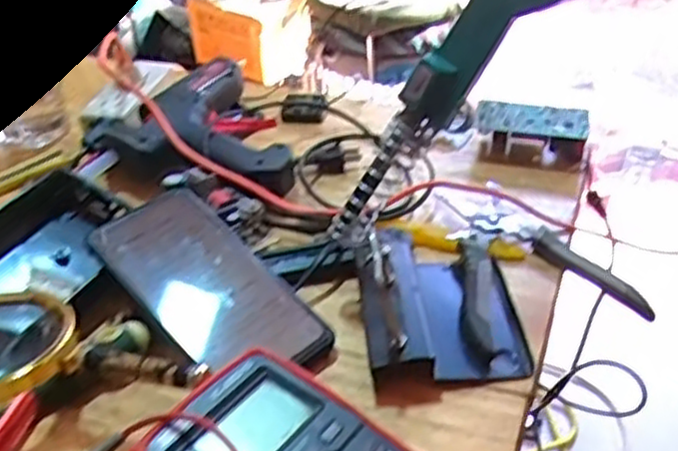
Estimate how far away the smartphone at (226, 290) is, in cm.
46.9
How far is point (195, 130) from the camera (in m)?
0.594
